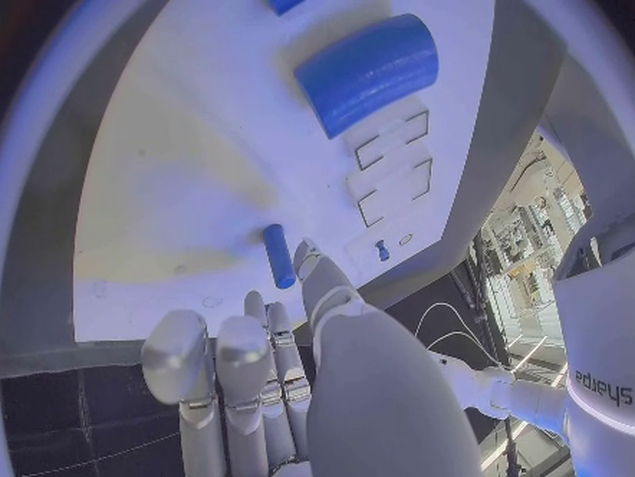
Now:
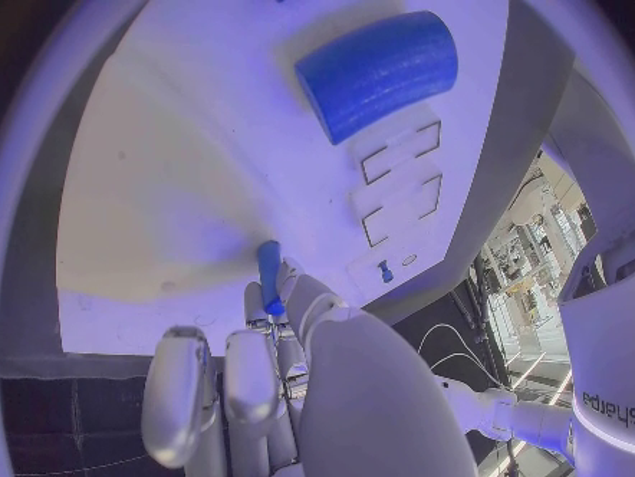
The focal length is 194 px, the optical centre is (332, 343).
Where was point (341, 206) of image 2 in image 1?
[338, 190]
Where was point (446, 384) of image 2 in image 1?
[444, 361]
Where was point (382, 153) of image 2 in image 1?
[375, 141]
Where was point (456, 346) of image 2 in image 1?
[454, 325]
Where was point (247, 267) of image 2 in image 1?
[254, 249]
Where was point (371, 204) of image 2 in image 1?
[366, 188]
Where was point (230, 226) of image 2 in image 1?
[238, 212]
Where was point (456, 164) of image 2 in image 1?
[447, 148]
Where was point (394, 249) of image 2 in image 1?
[390, 229]
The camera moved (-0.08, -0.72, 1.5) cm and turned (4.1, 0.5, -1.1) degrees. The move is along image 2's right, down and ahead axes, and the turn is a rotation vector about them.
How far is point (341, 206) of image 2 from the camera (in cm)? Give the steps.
In image 1: (338, 190)
Lens distortion: too large to triangulate
Estimated depth ≈ 13.4 cm
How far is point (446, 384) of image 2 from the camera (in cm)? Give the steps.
In image 1: (444, 361)
Lens distortion: too large to triangulate
Estimated depth ≈ 36.6 cm
